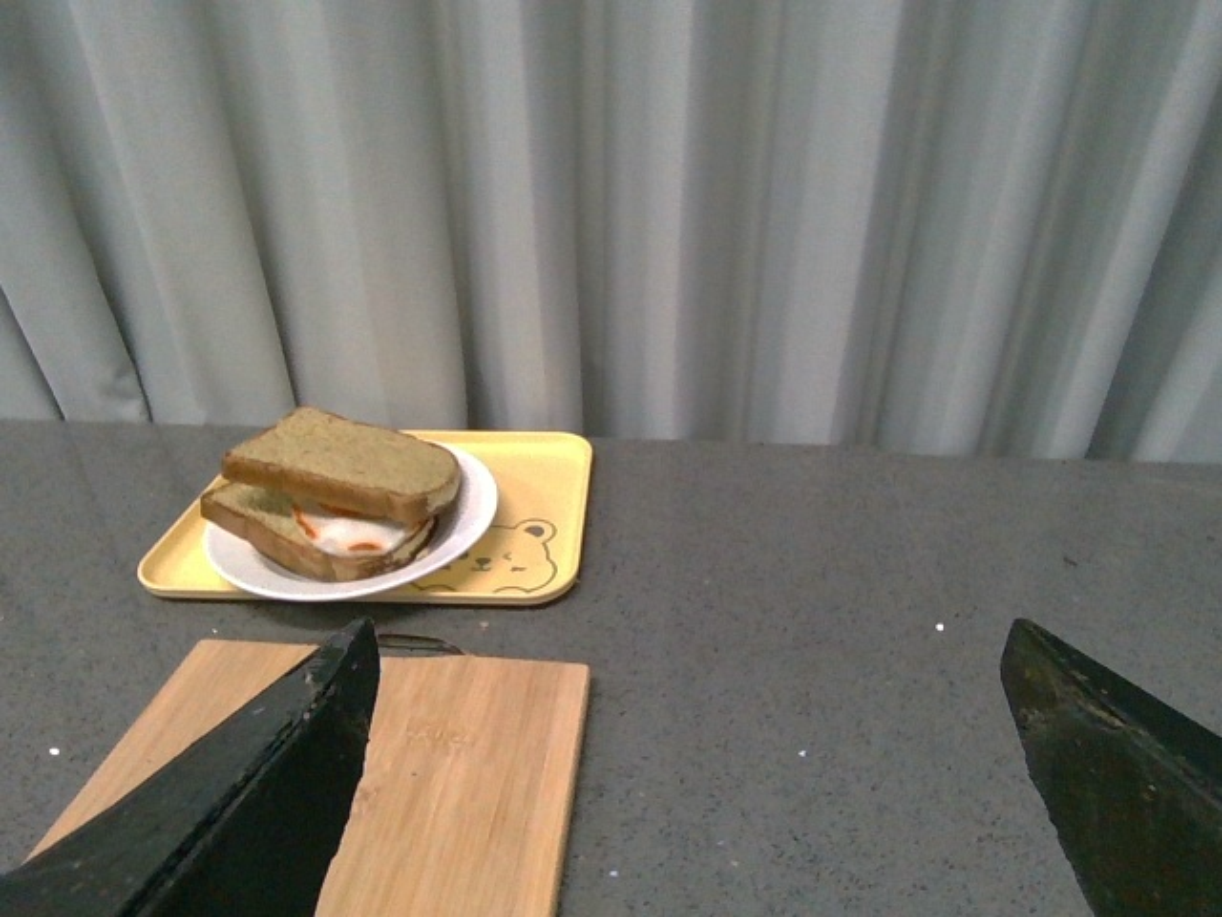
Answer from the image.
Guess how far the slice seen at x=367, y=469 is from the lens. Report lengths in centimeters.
about 51.4 centimeters

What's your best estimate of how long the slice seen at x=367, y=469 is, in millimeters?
about 146 millimeters

